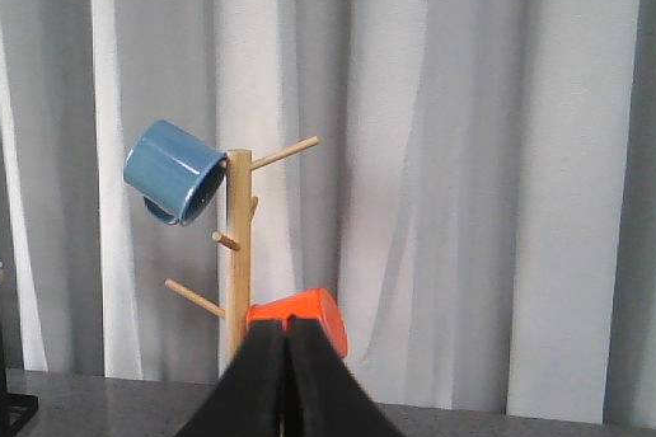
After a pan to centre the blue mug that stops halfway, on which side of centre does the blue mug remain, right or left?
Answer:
left
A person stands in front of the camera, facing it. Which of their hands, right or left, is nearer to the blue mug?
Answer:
right
